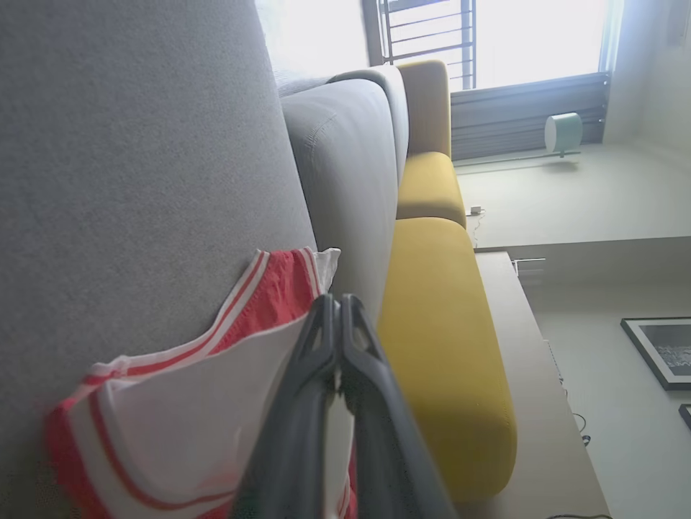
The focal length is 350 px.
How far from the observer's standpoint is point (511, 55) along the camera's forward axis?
3.37 m

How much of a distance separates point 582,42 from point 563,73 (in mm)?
271

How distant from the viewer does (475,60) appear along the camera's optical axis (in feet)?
11.28

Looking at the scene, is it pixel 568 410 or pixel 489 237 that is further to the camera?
pixel 489 237

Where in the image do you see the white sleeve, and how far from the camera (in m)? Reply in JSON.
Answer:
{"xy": [177, 424], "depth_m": 0.122}

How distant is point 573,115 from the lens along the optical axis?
2.84m

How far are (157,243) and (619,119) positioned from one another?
13.742 feet

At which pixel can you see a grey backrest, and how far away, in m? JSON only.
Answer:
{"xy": [349, 159], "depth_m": 0.681}

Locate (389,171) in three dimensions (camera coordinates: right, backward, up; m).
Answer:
(0.152, -1.237, 0.305)

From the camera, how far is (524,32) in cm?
327.5

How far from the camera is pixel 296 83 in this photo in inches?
58.66

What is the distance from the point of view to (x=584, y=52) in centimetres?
325.3

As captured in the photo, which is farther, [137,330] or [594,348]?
[594,348]

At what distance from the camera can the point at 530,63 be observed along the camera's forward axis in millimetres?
3368

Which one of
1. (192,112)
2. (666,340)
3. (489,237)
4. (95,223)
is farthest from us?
(489,237)

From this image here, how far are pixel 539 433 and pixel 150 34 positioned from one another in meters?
1.19

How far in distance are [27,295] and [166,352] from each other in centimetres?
6.6

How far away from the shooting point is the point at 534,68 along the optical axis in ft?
11.09

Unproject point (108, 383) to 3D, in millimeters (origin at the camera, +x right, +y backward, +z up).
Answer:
(-84, -119, -44)
